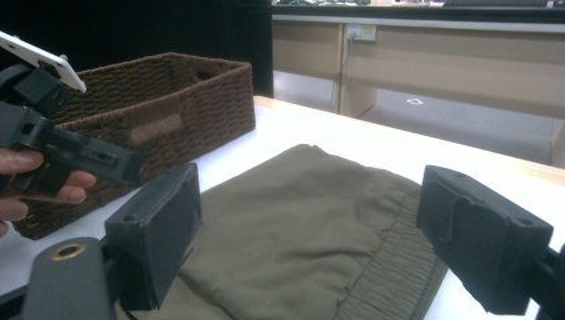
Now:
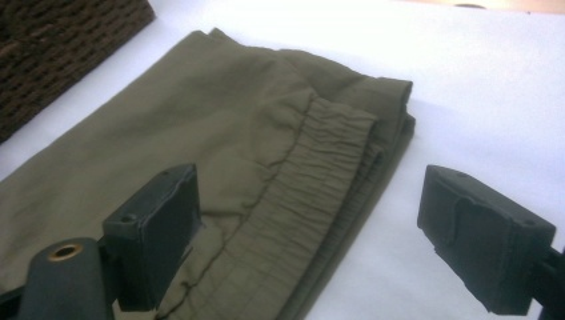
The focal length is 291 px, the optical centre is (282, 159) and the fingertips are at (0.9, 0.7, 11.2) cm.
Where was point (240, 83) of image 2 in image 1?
[346, 181]
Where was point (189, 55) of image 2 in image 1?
[302, 157]
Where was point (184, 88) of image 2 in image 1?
[306, 176]
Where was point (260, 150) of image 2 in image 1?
[371, 221]
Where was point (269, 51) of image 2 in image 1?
[363, 166]
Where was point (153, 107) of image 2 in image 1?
[282, 184]
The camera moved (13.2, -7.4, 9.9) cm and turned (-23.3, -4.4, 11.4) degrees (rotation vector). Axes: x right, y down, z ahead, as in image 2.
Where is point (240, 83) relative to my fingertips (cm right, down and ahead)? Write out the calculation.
Same point in image 1: (346, 181)
Lens distortion: small
Corrected for the turn = (346, 181) rotated by (23.3, 4.4, -11.4) degrees = (366, 42)
Shift in x = 366 - 240 = 126 px
Pixels from centre = 366 - 282 = 84 px
Depth = (focal length * move right - pixels from centre * move ahead) / shift = (291 * 13.2 - 84 * 9.9) / 126 = (3841.2 - 831.6) / 126 = 3009.6 / 126 = 23.9 cm
Right of the camera = (x - centre x) * depth / focal length = (240 - 282) * 23.9 / 291 = -3.4 cm
Down from the camera = (y - centre y) * depth / focal length = (83 - 159) * 23.9 / 291 = -6.2 cm
From the fingertips = (right, down, depth) - fingertips = (-3.4, -6.2, 23.9) - (0.9, 0.7, 11.2) = (-4.3, -6.9, 12.7) cm
Between the fingers? no
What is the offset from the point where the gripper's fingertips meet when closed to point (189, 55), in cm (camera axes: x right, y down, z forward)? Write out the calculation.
Same point in image 1: (302, 157)
Lens distortion: small
Corrected for the turn = (302, 157) rotated by (23.3, 4.4, -11.4) degrees = (314, 25)
Shift in x = 314 - 189 = 125 px
Pixels from centre = 314 - 282 = 32 px
Depth = (focal length * move right - pixels from centre * move ahead) / shift = (291 * 13.2 - 32 * 9.9) / 125 = (3841.2 - 316.8) / 125 = 3524.4 / 125 = 28.2 cm
Right of the camera = (x - centre x) * depth / focal length = (189 - 282) * 28.2 / 291 = -9.0 cm
Down from the camera = (y - centre y) * depth / focal length = (55 - 159) * 28.2 / 291 = -10.1 cm
From the fingertips = (right, down, depth) - fingertips = (-9.0, -10.1, 28.2) - (0.9, 0.7, 11.2) = (-9.9, -10.8, 17.0) cm
Between the fingers? no
